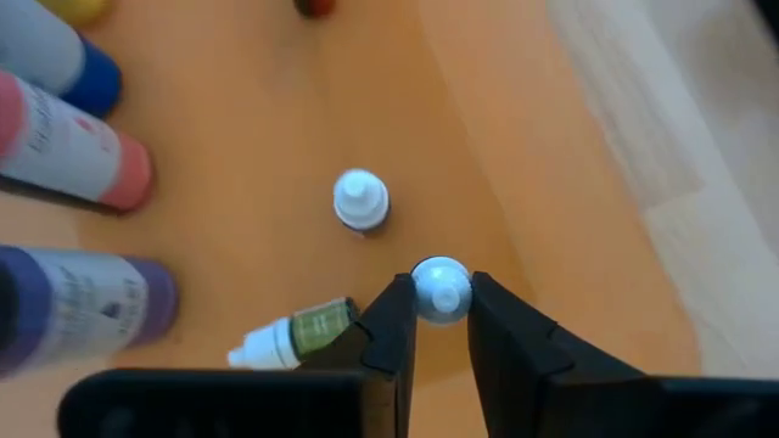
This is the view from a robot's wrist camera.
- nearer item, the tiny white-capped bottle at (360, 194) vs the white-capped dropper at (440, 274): The white-capped dropper.
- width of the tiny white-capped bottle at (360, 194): 0.7 inches.
